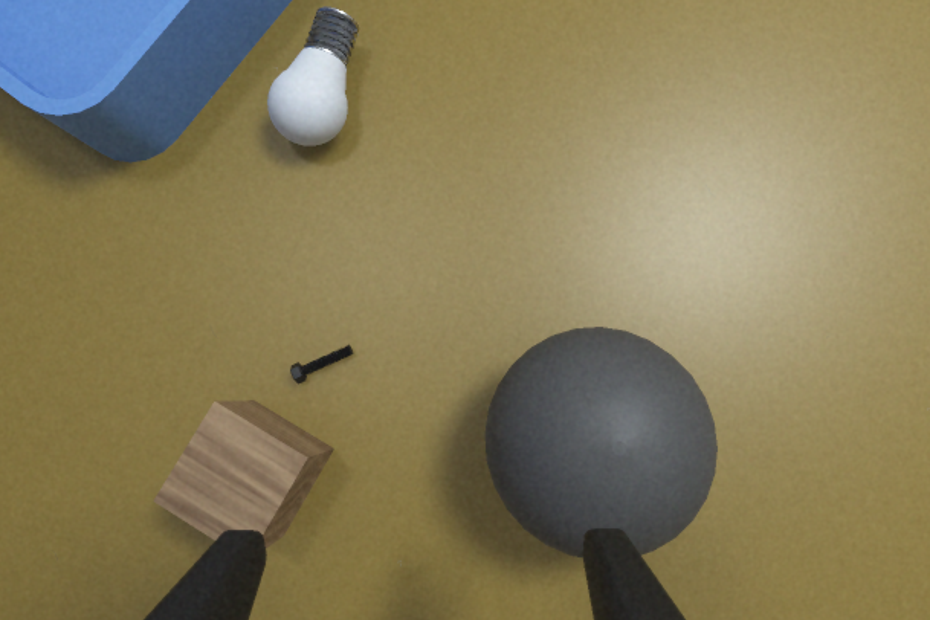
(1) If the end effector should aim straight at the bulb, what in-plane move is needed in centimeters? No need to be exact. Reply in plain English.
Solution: The sideways and vertical offset from the gripper's axis to the bulb is 4 cm left and 7 cm up.
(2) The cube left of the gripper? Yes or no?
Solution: yes
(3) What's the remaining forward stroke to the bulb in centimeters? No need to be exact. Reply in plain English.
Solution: The gripper's remaining advance to be level with the bulb is 14 cm.
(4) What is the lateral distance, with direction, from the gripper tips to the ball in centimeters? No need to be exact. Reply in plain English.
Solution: With respect to the gripper tips, the lateral displacement of the ball is 4 cm right.
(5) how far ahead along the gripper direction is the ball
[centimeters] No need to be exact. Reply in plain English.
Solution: Projected onto the approach axis, the distance from the fingertips to the ball comes to 4 cm.
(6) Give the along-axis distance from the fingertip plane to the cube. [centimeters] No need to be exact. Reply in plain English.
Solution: Projected onto the approach axis, the distance from the fingertips to the cube comes to 6 cm.
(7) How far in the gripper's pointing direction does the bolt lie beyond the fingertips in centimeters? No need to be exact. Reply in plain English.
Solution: The approach depth from the fingertips to the bolt is about 10 cm.
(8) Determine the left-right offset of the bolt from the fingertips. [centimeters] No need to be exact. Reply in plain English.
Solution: The lateral offset of the bolt from the gripper fingertips is 4 cm left.
